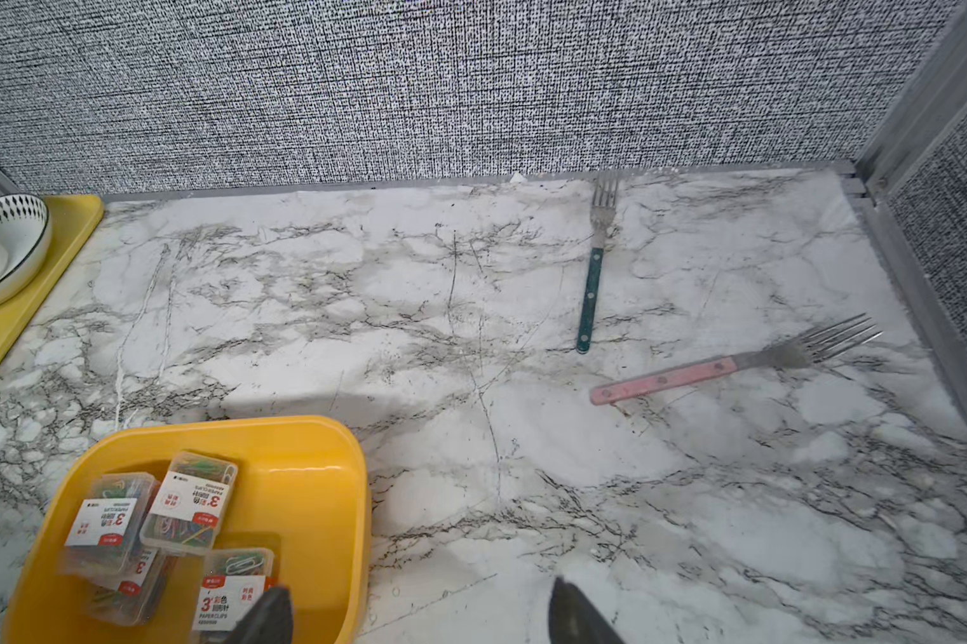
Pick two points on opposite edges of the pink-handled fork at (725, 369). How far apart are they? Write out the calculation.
Real span ≈ 24.5 cm
Edge pixels: (599, 405), (878, 327)
Span in pixels = √((878 − 599)² + (405 − 327)²) = 290 px
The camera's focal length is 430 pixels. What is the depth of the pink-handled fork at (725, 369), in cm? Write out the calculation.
Depth = focal length × real span / span in pixels = 430 × 24.5 / 290 = 36.3 cm
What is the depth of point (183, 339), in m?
0.483
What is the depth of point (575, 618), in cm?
8.8
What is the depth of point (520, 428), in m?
0.367
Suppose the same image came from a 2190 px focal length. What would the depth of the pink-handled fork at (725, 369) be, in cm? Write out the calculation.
Depth = focal length × real span / span in pixels = 2190 × 24.5 / 290 = 185.0 cm
